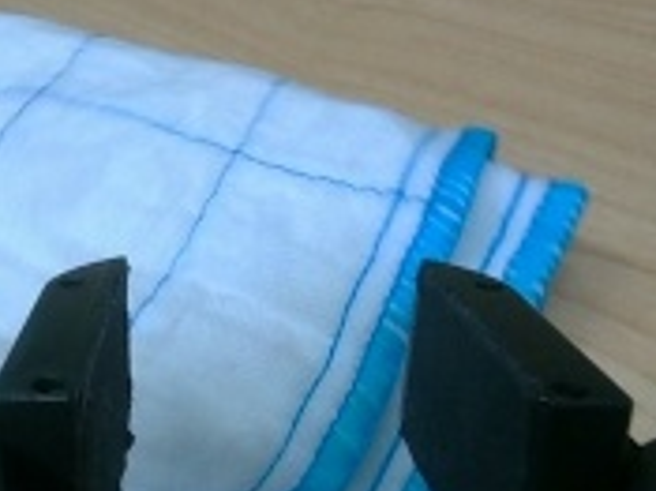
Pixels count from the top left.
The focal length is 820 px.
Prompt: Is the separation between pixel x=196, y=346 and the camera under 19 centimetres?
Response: yes

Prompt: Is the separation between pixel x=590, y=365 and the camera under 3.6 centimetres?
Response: no

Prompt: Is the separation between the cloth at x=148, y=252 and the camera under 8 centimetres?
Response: no

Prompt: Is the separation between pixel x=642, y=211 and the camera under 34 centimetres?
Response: yes

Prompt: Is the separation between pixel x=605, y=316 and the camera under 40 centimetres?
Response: yes

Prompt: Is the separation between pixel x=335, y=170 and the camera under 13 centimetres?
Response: no

